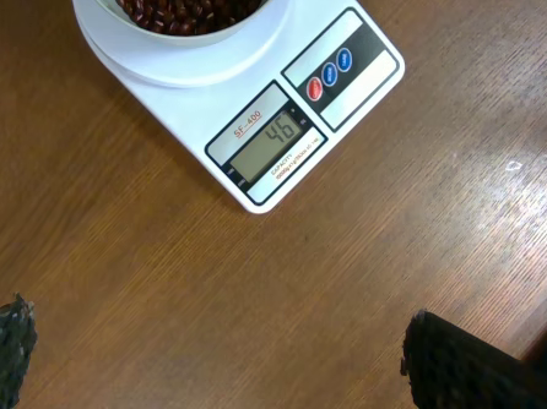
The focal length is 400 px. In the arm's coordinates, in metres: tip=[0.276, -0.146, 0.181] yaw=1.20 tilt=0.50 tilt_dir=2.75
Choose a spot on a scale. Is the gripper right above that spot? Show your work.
Scale: pixel (259, 97)
Spot straight below the gripper: (220, 247)
Offset right in the picture ~ 0.024 m
Offset up in the picture ~ 0.103 m
Picture right, in the arm's axes = (cos(yaw), sin(yaw)) = (cos(1.20), sin(1.20)) = (0.362, 0.932)
Picture up, in the arm's axes = (-sin(yaw), cos(yaw)) = (-0.932, 0.362)
Move = offset right * picture right + offset up * picture up = 0.024 * (0.362, 0.932) + 0.103 * (-0.932, 0.362) = (-0.087, 0.060) m
New position = tip + move = (0.276, -0.146) + (-0.087, 0.060) = (0.189, -0.086) m
Length of the move = sqrt((-0.087)**2 + 0.060**2) = 0.106 m
Lined up (within 0.02 m)? 0.106 >= 0.02, so no
